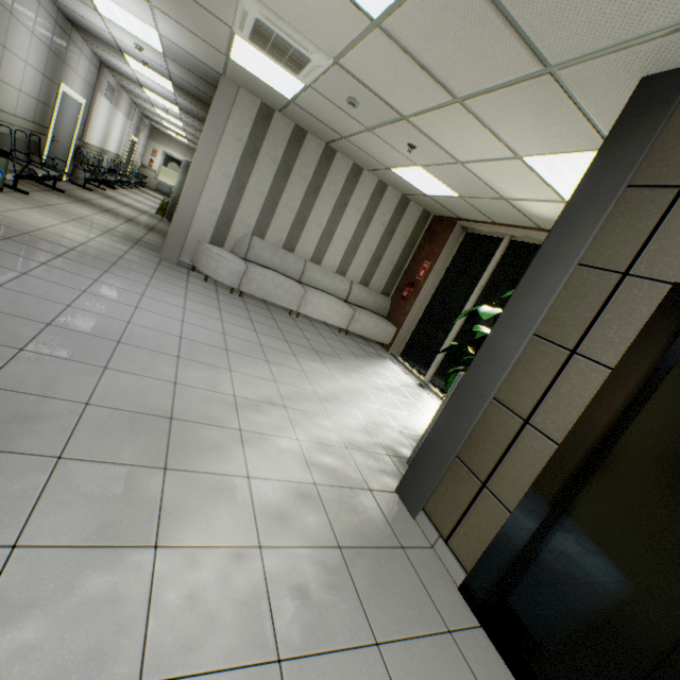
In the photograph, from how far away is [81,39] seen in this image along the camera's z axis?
774cm

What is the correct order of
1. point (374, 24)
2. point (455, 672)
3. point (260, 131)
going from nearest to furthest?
point (455, 672)
point (374, 24)
point (260, 131)

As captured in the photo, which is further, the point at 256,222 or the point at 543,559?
the point at 256,222

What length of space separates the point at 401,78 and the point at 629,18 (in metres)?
1.98

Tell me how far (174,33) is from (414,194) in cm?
477

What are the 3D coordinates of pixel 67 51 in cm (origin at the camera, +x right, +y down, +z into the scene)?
(-587, -621, 732)

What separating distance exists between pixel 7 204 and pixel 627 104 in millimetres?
7561

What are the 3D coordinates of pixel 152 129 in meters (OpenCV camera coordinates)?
(-10.82, -12.17, 19.62)

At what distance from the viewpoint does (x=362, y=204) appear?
7375mm

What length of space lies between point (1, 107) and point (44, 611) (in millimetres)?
8269

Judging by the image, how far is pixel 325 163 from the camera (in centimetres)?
679

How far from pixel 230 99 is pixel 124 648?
705 cm

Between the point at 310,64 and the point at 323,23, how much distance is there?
0.74m

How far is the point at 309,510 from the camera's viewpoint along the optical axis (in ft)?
7.15

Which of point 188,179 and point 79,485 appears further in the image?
point 188,179

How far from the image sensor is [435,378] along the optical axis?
265 inches

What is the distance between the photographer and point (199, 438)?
2334 mm

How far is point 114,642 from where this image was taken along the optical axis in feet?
3.88

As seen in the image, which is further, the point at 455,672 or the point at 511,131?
the point at 511,131

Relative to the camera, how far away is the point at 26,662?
105cm

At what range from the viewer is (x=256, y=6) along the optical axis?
326 cm

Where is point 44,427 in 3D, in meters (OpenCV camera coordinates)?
(-1.61, 0.48, 1.85)

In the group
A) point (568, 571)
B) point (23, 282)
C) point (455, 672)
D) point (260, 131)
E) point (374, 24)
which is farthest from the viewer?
point (260, 131)
